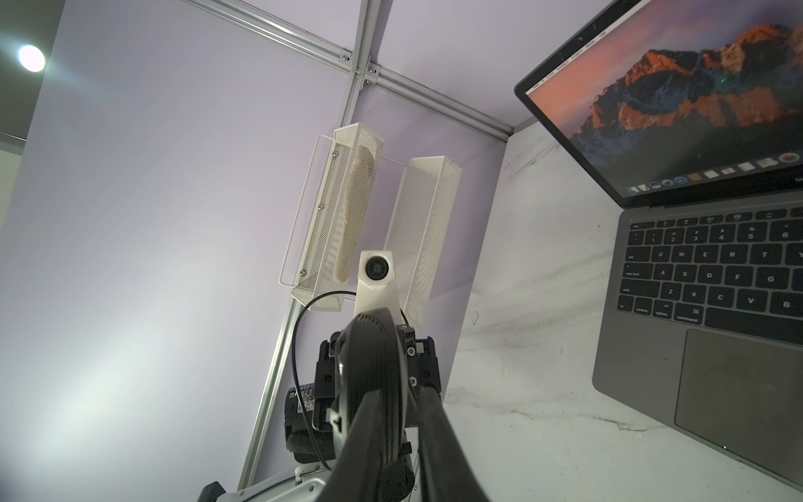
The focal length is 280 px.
to point at the laptop seen at 667,96 how must the gripper move in left right and up down
Give it in millimeters. Just the number. Positive means left and down.
-224, -86
Compute the distance along the gripper's forward axis from the finger tips to the laptop seen at 667,96. Give it in millimeters. Just the number.
200
